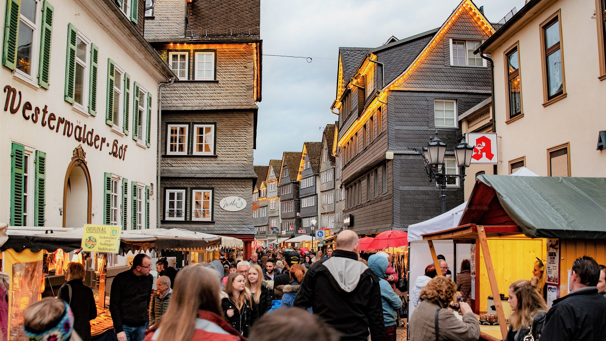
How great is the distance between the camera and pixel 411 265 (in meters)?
13.5

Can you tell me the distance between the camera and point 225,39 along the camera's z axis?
2434 cm

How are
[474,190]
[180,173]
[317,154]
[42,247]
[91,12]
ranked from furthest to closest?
[317,154] > [180,173] > [91,12] > [474,190] > [42,247]

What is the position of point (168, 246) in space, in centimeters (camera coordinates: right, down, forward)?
(-265, 150, 1075)

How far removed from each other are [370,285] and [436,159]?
26.8ft

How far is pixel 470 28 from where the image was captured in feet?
81.1

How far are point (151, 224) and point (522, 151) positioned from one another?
12.3 metres

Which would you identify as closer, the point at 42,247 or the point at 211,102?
the point at 42,247

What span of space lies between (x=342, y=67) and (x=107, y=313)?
2625 cm

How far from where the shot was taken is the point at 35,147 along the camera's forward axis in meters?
10.6

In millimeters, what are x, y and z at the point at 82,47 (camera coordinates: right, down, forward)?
(-5408, -3019, 13398)

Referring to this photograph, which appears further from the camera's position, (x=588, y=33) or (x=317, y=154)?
(x=317, y=154)

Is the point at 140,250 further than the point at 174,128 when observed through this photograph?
No

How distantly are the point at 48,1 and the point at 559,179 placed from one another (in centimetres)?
1026

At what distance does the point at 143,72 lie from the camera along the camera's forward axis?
1856 centimetres

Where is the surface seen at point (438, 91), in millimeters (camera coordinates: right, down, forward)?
(6121, -3558, 24609)

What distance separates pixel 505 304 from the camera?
32.0ft

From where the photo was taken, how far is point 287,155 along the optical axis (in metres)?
78.4

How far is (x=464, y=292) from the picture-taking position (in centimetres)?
1144

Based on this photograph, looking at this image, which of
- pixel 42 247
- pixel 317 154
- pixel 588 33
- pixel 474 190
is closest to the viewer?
pixel 42 247

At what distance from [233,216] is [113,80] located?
9.97 m

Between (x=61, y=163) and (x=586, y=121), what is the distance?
11.2 meters

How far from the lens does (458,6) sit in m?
24.6
